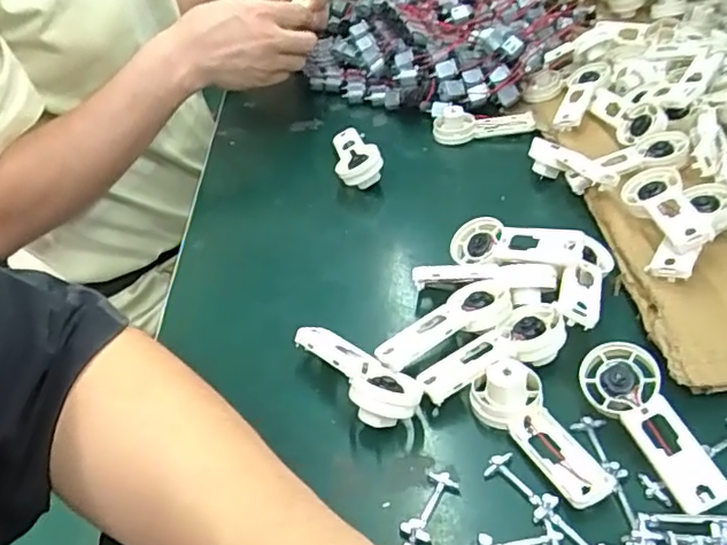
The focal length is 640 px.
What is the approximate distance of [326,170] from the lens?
22.43 inches

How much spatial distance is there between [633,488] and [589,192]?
10.03 inches

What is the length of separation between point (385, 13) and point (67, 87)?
12.88 inches

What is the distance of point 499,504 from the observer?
1.048 ft

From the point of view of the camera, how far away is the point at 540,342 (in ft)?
1.200

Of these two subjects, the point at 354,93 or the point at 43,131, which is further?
the point at 354,93

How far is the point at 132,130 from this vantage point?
0.575 meters

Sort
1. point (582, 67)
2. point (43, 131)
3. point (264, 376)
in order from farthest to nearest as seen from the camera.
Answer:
point (582, 67)
point (43, 131)
point (264, 376)

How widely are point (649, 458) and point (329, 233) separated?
290 millimetres

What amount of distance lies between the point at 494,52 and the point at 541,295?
0.328 meters

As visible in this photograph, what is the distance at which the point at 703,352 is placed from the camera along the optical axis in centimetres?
36.1

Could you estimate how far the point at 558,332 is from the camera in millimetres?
365

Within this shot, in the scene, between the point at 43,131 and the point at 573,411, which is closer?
the point at 573,411

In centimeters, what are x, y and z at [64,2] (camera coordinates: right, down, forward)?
(-25.1, -22.7, 54.2)

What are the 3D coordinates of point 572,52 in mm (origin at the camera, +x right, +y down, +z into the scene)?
(205, -216, 625)

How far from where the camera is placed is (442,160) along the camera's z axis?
614 mm

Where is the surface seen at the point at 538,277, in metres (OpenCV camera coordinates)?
(0.110, 0.003, 0.404)

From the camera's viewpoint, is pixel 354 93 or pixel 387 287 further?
pixel 354 93

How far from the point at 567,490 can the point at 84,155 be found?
474 mm

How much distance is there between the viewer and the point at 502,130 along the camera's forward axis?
0.608 m

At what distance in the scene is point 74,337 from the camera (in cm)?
30.4

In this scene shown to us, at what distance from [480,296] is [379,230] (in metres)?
0.145

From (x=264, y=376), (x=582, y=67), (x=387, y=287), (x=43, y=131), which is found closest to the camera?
(x=264, y=376)
